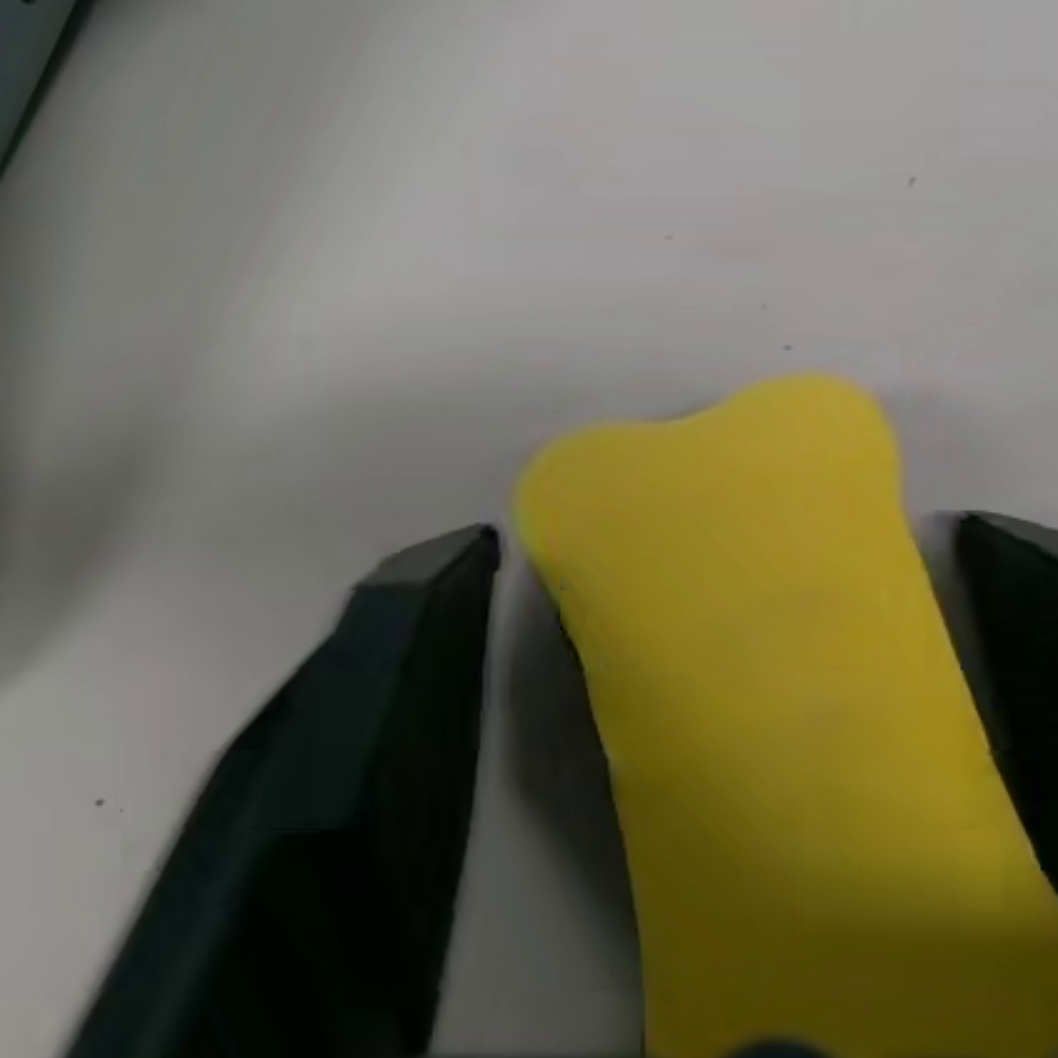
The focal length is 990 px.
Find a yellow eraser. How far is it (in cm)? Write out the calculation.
Position in the image: (844, 894)
Endpoints: (615, 799), (971, 706)
Size in pixels = sqrt((971 - 615)^2 + (799 - 706)^2) = 368 px
Actual size ≈ 3.1 cm
Distance = focal length * actual size / size in pixels = 990 * 3.1 / 368 = 8.3 cm
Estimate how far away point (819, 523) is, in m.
0.093
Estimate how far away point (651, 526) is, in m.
0.094
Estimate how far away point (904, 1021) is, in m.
0.072
